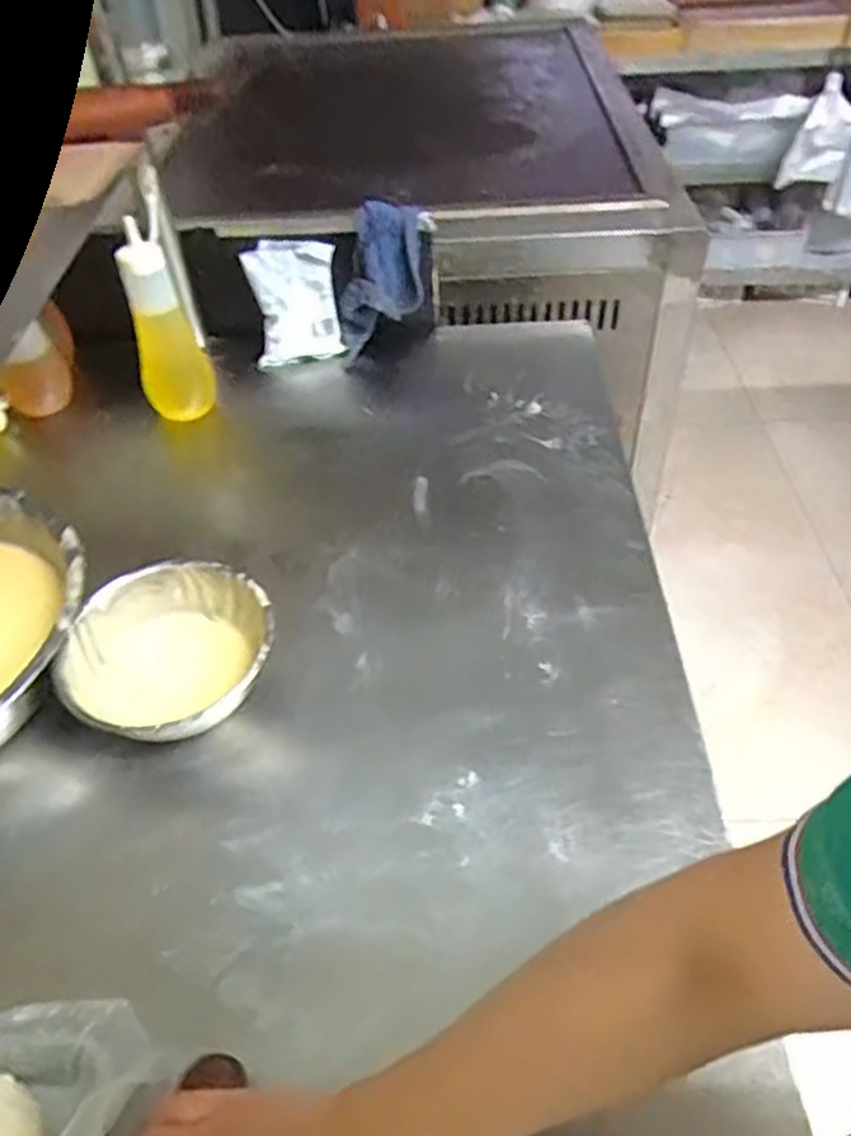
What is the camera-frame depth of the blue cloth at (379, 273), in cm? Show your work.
Opposite edges: (386, 201), (350, 365)
True span parallel to the image plane ~ 20.8 cm
Apparent span = sqrt((386 - 350)**2 + (365 - 201)**2) = 168 px
Focal length ~ 810 px
Depth = focal length * true span / apparent span = 810 * 20.8 / 168 = 100.3 cm
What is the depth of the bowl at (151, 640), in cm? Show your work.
Opposite edges: (59, 651), (269, 651)
True span parallel to the image plane ~ 17.1 cm
Apparent span = 269 - 59 = 210 px
Depth = focal length * true span / apparent span = 810 * 17.1 / 210 = 66.0 cm
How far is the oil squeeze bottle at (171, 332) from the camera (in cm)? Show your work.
Opposite edges: (125, 216), (193, 421)
True span parallel to the image plane ~ 24.0 cm
Apparent span = sqrt((193 - 125)**2 + (421 - 216)**2) = 216 px
Depth = focal length * true span / apparent span = 810 * 24.0 / 216 = 90.0 cm
